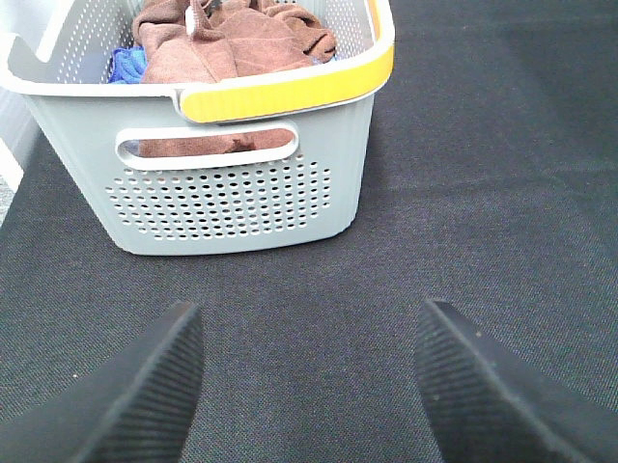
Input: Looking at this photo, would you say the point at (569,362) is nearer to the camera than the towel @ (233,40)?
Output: Yes
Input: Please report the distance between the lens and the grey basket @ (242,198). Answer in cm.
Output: 37.2 cm
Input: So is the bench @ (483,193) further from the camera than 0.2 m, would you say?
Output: Yes
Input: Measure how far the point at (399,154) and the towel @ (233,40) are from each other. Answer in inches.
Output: 8.7 in
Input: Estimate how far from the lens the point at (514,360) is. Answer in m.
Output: 0.089 m
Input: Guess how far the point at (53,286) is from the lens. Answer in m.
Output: 0.417 m
